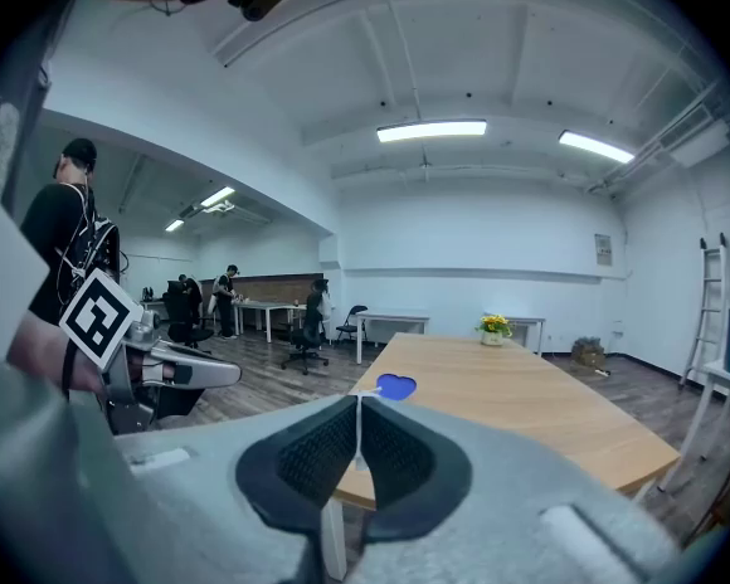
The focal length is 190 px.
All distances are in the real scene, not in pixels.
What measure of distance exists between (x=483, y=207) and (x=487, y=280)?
4.038 feet

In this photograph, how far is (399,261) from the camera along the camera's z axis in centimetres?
320.1

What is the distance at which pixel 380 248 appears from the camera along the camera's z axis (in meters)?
3.286

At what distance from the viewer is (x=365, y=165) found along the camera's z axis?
289.8 cm

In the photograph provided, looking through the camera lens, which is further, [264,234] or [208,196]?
[264,234]

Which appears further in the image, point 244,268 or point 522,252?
point 244,268

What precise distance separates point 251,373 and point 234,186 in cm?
215.9

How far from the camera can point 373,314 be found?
249.5 centimetres

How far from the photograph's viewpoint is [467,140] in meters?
2.162

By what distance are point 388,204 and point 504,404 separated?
3.391 m

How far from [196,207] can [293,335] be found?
11.657ft

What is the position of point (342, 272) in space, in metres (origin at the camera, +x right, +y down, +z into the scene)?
(-0.411, -0.366, 3.518)

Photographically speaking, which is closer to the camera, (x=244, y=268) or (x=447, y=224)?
(x=447, y=224)

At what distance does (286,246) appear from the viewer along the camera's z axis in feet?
12.903

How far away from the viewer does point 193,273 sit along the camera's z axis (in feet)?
15.266

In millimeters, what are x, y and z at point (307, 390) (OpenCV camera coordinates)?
(-593, 1020, 1770)

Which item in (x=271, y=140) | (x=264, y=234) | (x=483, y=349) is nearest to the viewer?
(x=483, y=349)

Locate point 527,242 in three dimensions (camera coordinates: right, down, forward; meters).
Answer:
(2.689, -0.850, 2.541)

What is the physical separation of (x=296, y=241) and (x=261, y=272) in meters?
1.200

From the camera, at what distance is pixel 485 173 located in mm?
2608

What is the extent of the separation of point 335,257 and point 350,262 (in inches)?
11.74

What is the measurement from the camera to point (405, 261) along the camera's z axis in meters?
3.172

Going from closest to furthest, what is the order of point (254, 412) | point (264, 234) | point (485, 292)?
point (254, 412) → point (485, 292) → point (264, 234)
